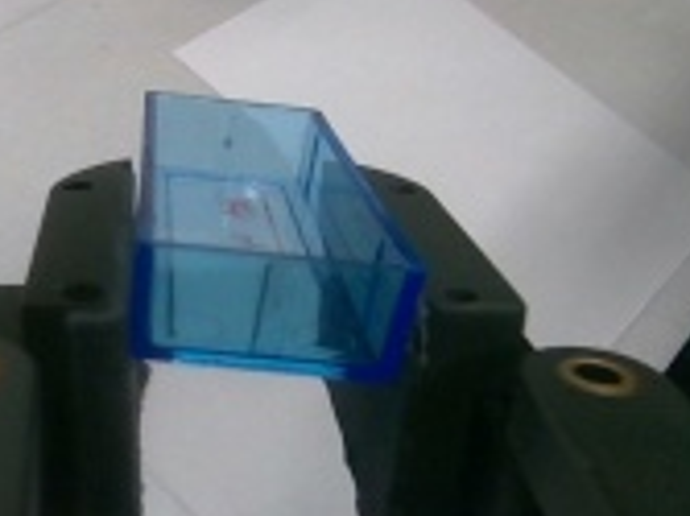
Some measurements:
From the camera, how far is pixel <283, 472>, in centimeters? 20.3 centimeters.
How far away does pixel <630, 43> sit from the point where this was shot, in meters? 0.342 meters.
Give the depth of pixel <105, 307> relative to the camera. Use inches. 3.1 inches.
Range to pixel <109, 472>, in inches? 3.2 inches.
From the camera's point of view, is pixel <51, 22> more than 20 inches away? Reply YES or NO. NO.
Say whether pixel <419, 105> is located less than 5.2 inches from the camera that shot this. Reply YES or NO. NO.
